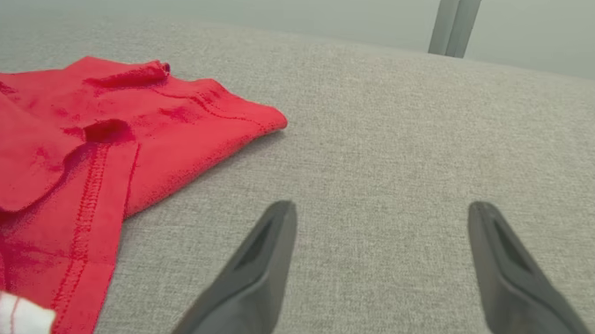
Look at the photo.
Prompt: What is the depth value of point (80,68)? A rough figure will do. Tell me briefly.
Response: The camera is separated from point (80,68) by 31 cm.

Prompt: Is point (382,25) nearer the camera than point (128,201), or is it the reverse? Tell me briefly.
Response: Looking at point (382,25) and point (128,201), the camera sits closer to point (128,201).

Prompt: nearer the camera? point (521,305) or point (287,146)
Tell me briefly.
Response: Point (521,305) and point (287,146) differ in depth, and the closer of them is point (521,305).

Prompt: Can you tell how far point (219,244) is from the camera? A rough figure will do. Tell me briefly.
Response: The z-distance from the camera to point (219,244) is 21 cm.

